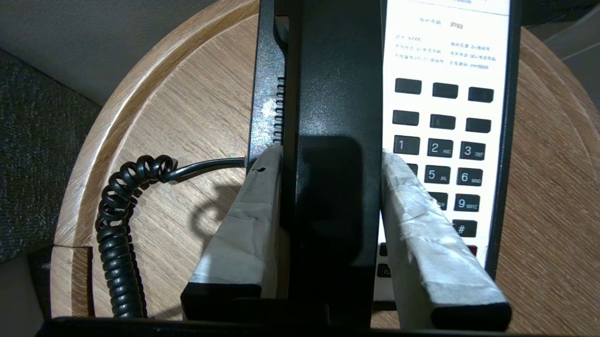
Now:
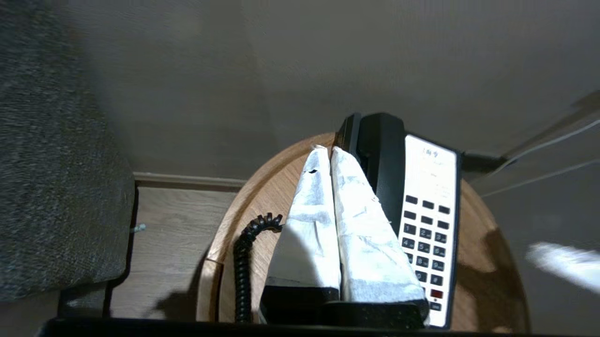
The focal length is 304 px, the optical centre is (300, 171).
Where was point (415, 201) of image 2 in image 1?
[417, 88]
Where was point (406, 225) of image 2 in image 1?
[398, 139]
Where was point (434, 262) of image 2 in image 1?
[459, 198]
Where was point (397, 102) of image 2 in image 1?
out of view
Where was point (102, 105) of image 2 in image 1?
out of view
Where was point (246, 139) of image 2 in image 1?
hidden
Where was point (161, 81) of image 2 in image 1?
out of view
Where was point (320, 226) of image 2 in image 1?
moved
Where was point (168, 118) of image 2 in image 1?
[60, 25]
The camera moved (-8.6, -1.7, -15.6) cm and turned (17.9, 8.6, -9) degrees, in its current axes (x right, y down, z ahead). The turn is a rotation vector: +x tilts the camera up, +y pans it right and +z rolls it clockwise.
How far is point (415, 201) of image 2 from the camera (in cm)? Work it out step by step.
In image 1: (417, 88)
Lens distortion: small
Corrected for the turn = (417, 88) rotated by (-17.9, -8.6, 9) degrees = (368, 201)
Disparity in x = 368 − 415 = -47 px
Pixels from centre = 368 − 300 = 68 px
Depth = (focal length × move right − pixels from centre × move ahead) ÷ disparity = (304 × (-8.6) − 68 × (-15.6)) ÷ (-47) = (-2614.4 − (-1060.8)) ÷ (-47) = -1553.6 ÷ (-47) = 33.1 cm
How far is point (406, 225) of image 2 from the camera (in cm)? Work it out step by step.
In image 1: (398, 139)
Lens distortion: small
Corrected for the turn = (398, 139) rotated by (-17.9, -8.6, 9) degrees = (347, 246)
Disparity in x = 347 − 406 = -59 px
Pixels from centre = 347 − 300 = 47 px
Depth = (focal length × move right − pixels from centre × move ahead) ÷ disparity = (304 × (-8.6) − 47 × (-15.6)) ÷ (-59) = (-2614.4 − (-733.2)) ÷ (-59) = -1881.2 ÷ (-59) = 31.9 cm
